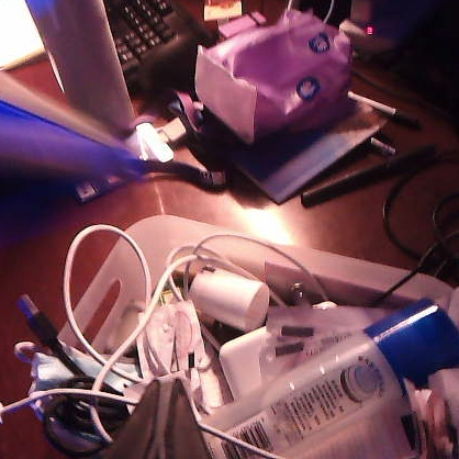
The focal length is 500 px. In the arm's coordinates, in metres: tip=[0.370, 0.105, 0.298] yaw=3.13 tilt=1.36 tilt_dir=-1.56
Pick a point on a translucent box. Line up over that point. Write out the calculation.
Translucent box: pixel (118, 261)
Going straight down, the gripper lands: below the picture
Offset right in the picture ≈ -0.075 m
Offset up in the picture ≈ 0.168 m
Picture right, in the arm's axes = (cos(yaw), sin(yaw)) = (cos(3.13), sin(3.13)) = (-1.000, 0.012)
Picture up, in the arm's axes = (-sin(yaw), cos(yaw)) = (-0.012, -1.000)
Move = offset right · picture right + offset up · picture up = -0.075 · (-1.000, 0.012) + 0.168 · (-0.012, -1.000) = (0.073, -0.169) m
Target = tip + move = (0.370, 0.105) + (0.073, -0.169) = (0.443, -0.064) m
Length of the move = √(0.073² + (-0.169)²) = 0.184 m
Lined up already (within 0.02 m)? 0.184 ≥ 0.02, so no
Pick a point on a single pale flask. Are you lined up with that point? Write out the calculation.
Single pale flask: pixel (80, 32)
Going straight down, the gripper lands: below the picture
Offset right in the picture ≈ -0.127 m
Offset up in the picture ≈ 0.382 m
Picture right, in the arm's axes = (cos(yaw), sin(yaw)) = (cos(3.13), sin(3.13)) = (-1.000, 0.012)
Picture up, in the arm's axes = (-sin(yaw), cos(yaw)) = (-0.012, -1.000)
Move = offset right · picture right + offset up · picture up = -0.127 · (-1.000, 0.012) + 0.382 · (-0.012, -1.000) = (0.122, -0.384) m
Target = tip + move = (0.370, 0.105) + (0.122, -0.384) = (0.492, -0.279) m
Length of the move = √(0.122² + (-0.384)²) = 0.403 m
Lined up (within 0.02 m)? 0.403 ≥ 0.02, so no
